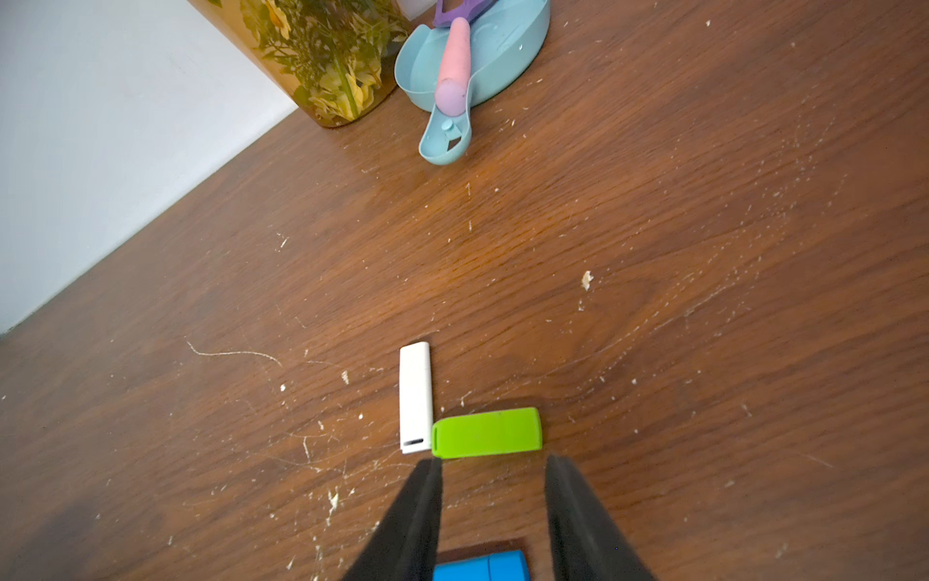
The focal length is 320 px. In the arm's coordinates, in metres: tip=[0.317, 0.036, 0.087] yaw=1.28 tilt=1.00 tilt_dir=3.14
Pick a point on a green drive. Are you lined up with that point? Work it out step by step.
Green drive: at (486, 432)
Spot straight below the gripper: (544, 477)
Offset right in the picture ≈ -0.025 m
Offset up in the picture ≈ 0.019 m
Picture right, in the arm's axes = (cos(yaw), sin(yaw)) = (cos(1.28), sin(1.28)) = (0.287, 0.958)
Picture up, in the arm's axes = (-sin(yaw), cos(yaw)) = (-0.958, 0.287)
Move = offset right · picture right + offset up · picture up = -0.025 · (0.287, 0.958) + 0.019 · (-0.958, 0.287) = (-0.025, -0.018) m
New position = tip + move = (0.317, 0.036) + (-0.025, -0.018) = (0.292, 0.018) m
Length of the move = √((-0.025)² + (-0.018)²) = 0.031 m
Lined up (within 0.02 m)? 0.031 ≥ 0.02, so no
